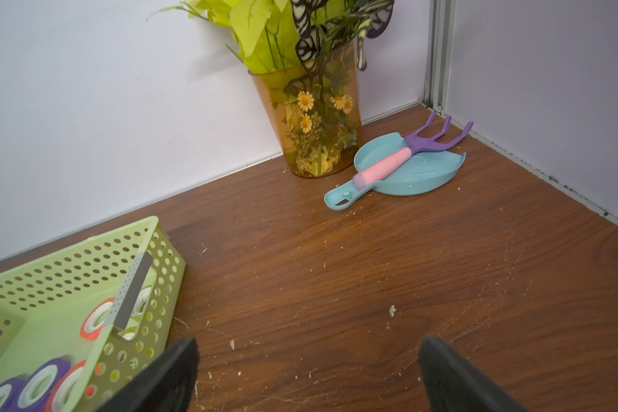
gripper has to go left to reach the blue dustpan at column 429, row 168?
No

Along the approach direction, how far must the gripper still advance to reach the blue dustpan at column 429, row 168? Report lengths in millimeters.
282 mm

